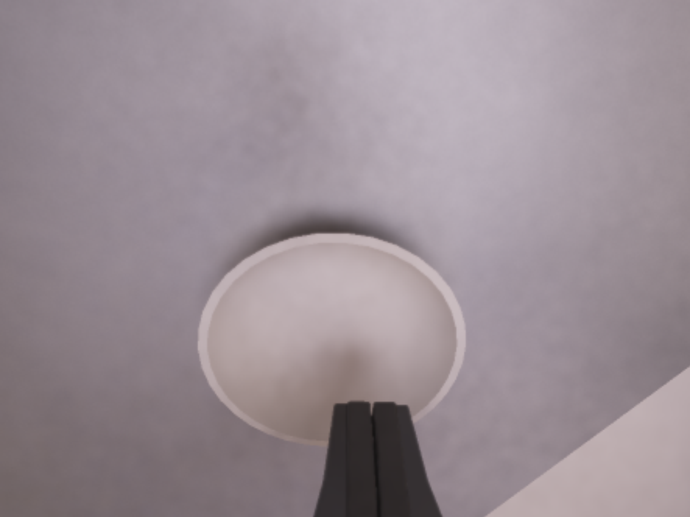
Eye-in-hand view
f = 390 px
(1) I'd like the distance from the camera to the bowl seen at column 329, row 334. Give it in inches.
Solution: ~5.9 in
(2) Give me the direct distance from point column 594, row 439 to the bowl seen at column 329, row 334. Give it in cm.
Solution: ~14.9 cm
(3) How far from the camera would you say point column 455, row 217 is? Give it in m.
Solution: ~0.136 m
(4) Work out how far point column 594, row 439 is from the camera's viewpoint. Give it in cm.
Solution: ~19.1 cm
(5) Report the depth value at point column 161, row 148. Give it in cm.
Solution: ~12.2 cm
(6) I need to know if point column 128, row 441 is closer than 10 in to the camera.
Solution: Yep
